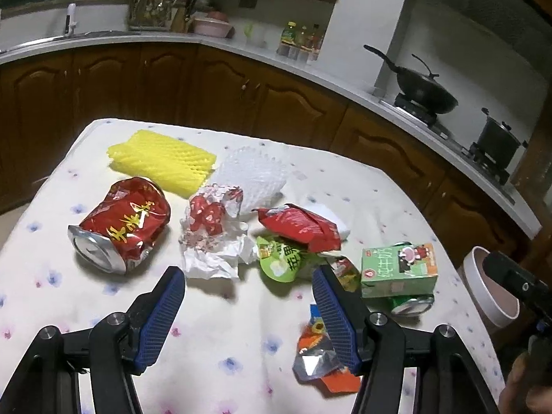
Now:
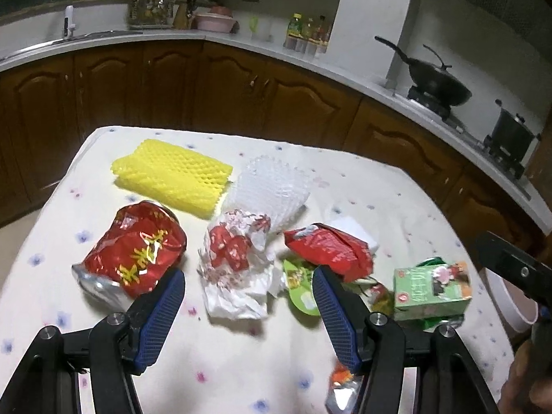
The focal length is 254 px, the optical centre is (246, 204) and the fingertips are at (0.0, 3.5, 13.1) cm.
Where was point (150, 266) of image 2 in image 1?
[137, 230]
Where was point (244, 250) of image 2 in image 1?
[218, 216]
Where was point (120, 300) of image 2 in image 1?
[109, 256]
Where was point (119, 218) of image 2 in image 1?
[113, 191]
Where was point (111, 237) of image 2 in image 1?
[105, 206]
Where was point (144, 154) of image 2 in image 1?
[137, 143]
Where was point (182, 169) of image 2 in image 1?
[171, 156]
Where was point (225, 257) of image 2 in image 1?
[202, 223]
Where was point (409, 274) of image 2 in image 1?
[376, 253]
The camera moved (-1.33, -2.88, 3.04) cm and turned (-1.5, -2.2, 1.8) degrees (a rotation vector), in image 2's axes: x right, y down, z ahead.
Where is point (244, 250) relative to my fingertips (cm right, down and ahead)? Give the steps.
Match in image 1: (218, 216)
Lens distortion: small
Corrected for the turn = (218, 216) rotated by (1.5, 2.2, -1.8) degrees = (228, 210)
Parallax in y = 210 - 250 = -40 px
Pixels from centre = 210 - 204 = 6 px
Depth = (focal length * move down - pixels from centre * move ahead) / parallax = (254 * (-2.88) - 6 * 3.04) / (-40) = (-731.52 - 18.24) / (-40) = -749.76 / (-40) = 18.7 cm
Right of the camera = (x - centre x) * depth / focal length = (244 - 246) * 18.7 / 254 = -0.1 cm
Down from the camera = (y - centre y) * depth / focal length = (250 - 204) * 18.7 / 254 = 3.4 cm
From the fingertips = (right, down, depth) - fingertips = (-0.1, 3.4, 18.7) - (0.0, 3.5, 13.1) = (-0.1, -0.1, 5.6) cm
Between the fingers? no
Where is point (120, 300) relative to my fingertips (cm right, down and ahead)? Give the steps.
Match in image 1: (109, 256)
Lens distortion: too large to triangulate
Depth by eye: about 15.2 cm
Right of the camera: about -8.8 cm
Down from the camera: about 6.7 cm
From the fingertips = (right, down, depth) - fingertips = (-8.8, 6.7, 15.2) - (0.0, 3.5, 13.1) = (-8.8, 3.2, 2.1) cm
Between the fingers? no
